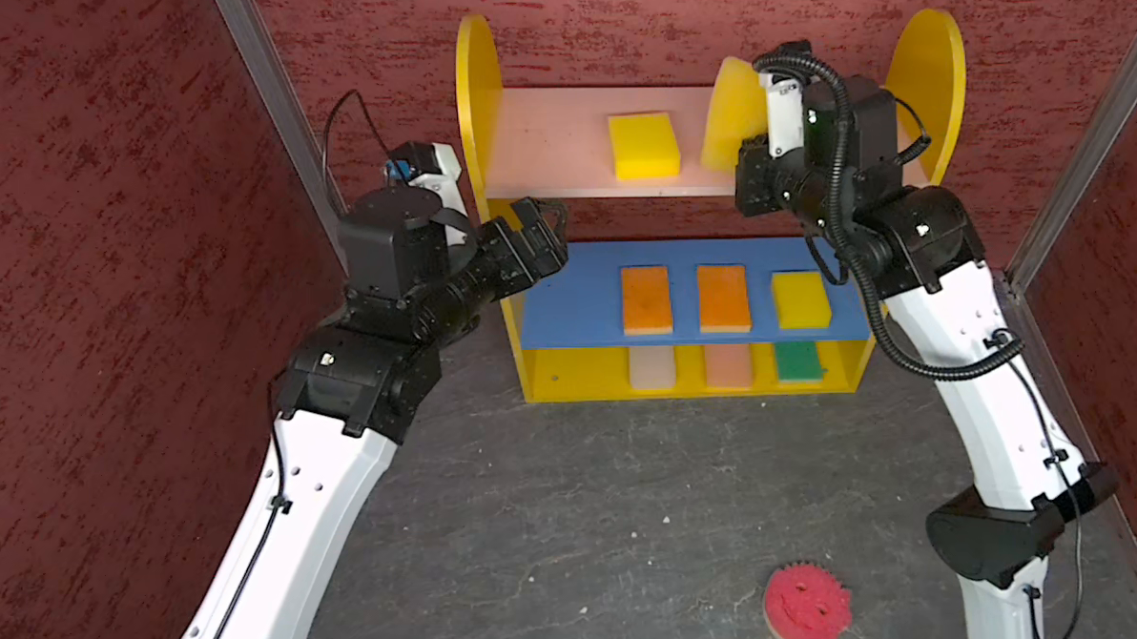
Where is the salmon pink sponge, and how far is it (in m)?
(728, 365), 1.059 m
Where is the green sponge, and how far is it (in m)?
(797, 359), 1.079 m
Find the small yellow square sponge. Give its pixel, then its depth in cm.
(803, 305), 96.2 cm
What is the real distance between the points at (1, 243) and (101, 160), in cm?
14.4
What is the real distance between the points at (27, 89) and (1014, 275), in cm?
137.7
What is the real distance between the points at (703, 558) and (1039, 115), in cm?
81.9
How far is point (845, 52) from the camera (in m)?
0.952
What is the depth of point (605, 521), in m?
0.938
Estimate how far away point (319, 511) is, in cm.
41.8
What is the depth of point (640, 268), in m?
1.018
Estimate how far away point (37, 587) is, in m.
0.621
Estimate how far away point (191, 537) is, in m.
0.825
